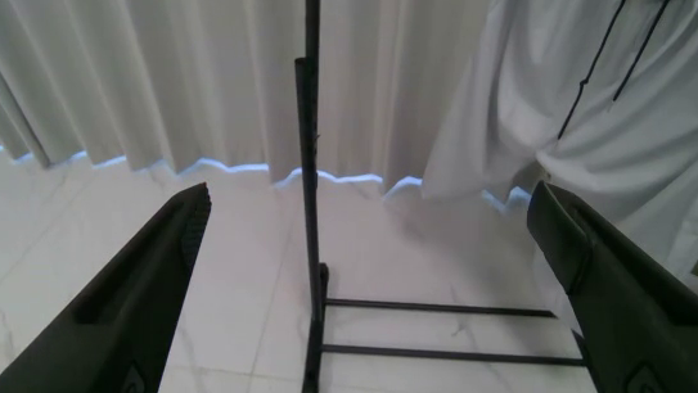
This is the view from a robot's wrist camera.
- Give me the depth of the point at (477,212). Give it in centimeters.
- Looks like 152.4 cm.
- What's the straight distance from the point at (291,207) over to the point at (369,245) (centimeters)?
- The distance is about 33.1 cm.
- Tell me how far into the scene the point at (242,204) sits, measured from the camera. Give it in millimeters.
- Depth: 1506 mm.
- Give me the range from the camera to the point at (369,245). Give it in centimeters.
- The camera is 137.1 cm from the point at (369,245).
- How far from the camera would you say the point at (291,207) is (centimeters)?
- 150.8 cm.
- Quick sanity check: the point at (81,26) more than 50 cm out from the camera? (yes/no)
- yes
